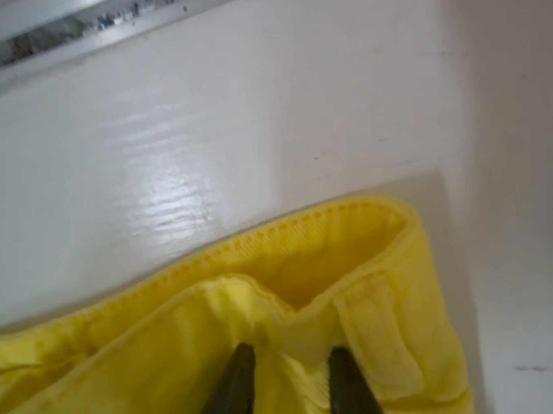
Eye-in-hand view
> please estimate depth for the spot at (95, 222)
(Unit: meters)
~0.106 m.
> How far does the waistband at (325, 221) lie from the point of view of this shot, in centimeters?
~9.0 cm.
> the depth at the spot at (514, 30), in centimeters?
~7.5 cm.
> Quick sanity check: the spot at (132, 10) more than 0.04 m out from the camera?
Yes.
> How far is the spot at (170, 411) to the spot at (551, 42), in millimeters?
~162 mm.
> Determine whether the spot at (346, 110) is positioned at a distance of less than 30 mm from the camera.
No.
